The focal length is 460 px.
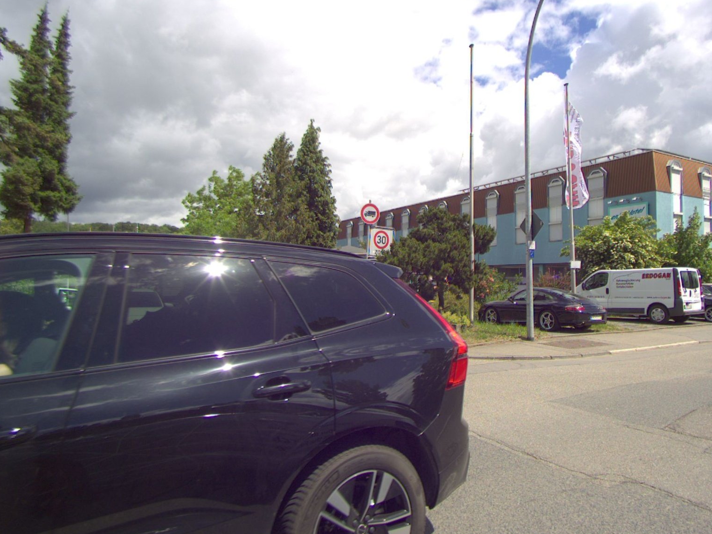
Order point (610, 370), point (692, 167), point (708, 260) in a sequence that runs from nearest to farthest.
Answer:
point (610, 370)
point (708, 260)
point (692, 167)

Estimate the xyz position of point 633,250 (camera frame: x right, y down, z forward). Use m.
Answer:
(14.76, -0.85, 24.05)

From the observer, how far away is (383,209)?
64.5 meters

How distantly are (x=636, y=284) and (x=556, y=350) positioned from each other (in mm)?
9371

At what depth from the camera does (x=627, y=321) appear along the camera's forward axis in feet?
52.3

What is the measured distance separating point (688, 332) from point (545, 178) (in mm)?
30284

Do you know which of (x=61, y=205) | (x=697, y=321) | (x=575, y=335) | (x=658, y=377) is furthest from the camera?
(x=61, y=205)

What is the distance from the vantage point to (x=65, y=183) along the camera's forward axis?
18660 millimetres

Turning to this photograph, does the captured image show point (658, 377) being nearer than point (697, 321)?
Yes

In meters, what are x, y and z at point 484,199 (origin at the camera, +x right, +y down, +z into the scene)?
(13.28, -6.65, 47.19)

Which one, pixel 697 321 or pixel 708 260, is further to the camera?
pixel 708 260

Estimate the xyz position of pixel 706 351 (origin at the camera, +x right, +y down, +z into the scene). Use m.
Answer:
(7.59, 1.77, 9.76)

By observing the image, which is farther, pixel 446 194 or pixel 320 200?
pixel 446 194

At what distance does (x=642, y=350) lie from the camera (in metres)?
10.1

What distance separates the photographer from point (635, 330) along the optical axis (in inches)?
527

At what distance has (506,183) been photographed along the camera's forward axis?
45.4 m

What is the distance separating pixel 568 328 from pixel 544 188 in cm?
3041

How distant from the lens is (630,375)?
732 centimetres

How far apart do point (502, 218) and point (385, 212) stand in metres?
21.0

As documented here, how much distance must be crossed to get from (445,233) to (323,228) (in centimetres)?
1950

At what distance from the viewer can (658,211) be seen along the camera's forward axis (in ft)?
109

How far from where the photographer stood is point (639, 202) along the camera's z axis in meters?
33.5

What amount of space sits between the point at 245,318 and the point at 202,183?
1619 inches
